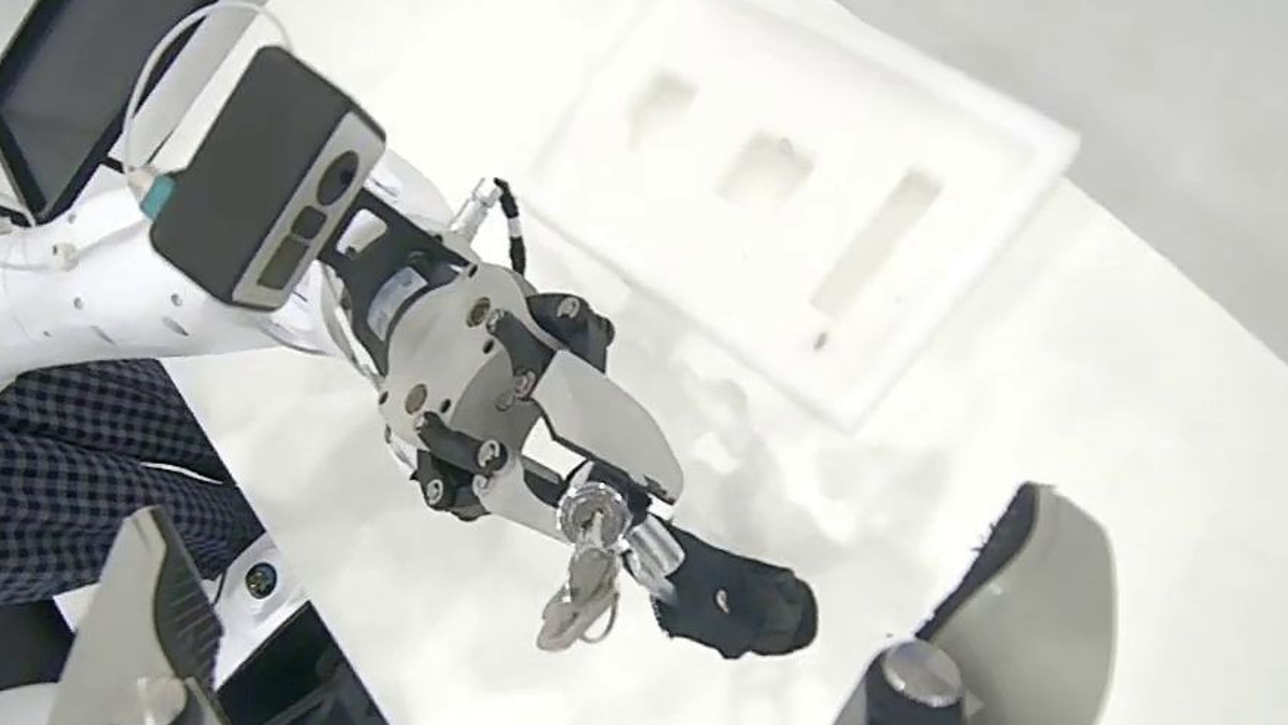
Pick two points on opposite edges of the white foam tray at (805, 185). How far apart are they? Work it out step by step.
Physical size: about 21.3 cm
Opposite edges: (689, 318), (881, 35)
Size in the image = sqrt((881 - 689)^2 + (318 - 35)^2) = 342 px
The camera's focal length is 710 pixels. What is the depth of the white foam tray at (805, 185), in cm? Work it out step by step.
Depth = focal length * physical size / size in the image = 710 * 21.3 / 342 = 44.2 cm
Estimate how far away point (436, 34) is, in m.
0.58
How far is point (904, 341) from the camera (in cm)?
41.1
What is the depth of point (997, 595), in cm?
8.0
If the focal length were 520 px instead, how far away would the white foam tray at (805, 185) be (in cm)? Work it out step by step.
Depth = focal length * physical size / size in the image = 520 * 21.3 / 342 = 32.4 cm
